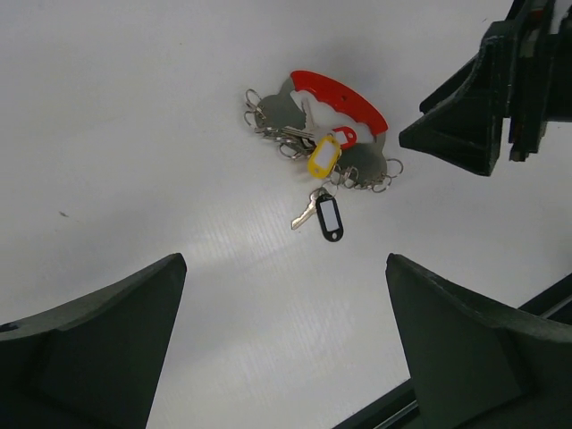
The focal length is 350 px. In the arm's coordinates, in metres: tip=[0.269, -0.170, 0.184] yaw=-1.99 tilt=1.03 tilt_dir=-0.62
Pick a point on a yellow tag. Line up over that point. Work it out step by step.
Yellow tag: pixel (326, 154)
Going straight down, the gripper lands at: (224, 259)
Error right in the picture ≈ 0.089 m
Error up in the picture ≈ 0.099 m
Picture right, in the arm's axes = (cos(yaw), sin(yaw)) = (cos(-1.99), sin(-1.99)) = (-0.407, -0.913)
Picture up, in the arm's axes = (-sin(yaw), cos(yaw)) = (0.913, -0.407)
Move = error right * picture right + error up * picture up = 0.089 * (-0.407, -0.913) + 0.099 * (0.913, -0.407) = (0.054, -0.122) m
Goal = tip + move = (0.269, -0.170) + (0.054, -0.122) = (0.323, -0.292) m
Length of the move = sqrt(0.054^2 + (-0.122)^2) = 0.133 m
Already lined up (within 0.02 m)? 0.133 >= 0.02, so no
